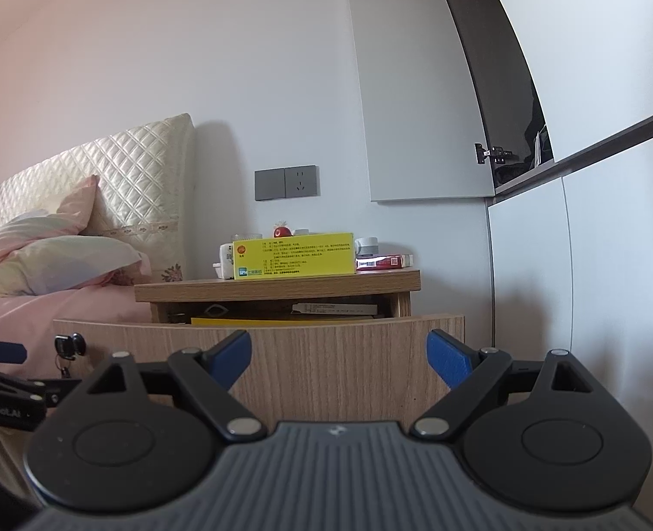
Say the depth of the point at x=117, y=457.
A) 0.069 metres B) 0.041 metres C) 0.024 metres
B) 0.041 metres

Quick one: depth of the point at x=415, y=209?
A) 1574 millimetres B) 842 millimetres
B) 842 millimetres

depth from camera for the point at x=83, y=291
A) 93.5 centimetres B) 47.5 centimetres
B) 47.5 centimetres

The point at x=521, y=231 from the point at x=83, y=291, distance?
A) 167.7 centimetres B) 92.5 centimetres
B) 92.5 centimetres

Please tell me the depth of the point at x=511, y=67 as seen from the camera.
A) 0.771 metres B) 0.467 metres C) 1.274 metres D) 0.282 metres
A) 0.771 metres

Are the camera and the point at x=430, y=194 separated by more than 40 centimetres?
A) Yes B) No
A) Yes

